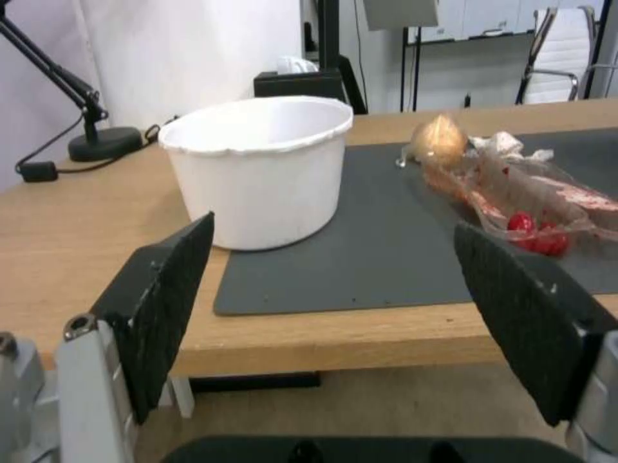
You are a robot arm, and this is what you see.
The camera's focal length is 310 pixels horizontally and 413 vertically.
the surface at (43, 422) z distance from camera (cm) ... 7.2
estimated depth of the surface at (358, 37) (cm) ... 273.0
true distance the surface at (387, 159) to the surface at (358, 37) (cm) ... 250.7
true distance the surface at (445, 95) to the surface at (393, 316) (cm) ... 311.5
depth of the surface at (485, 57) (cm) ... 281.8
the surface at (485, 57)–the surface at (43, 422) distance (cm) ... 344.6
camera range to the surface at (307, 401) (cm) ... 117.0
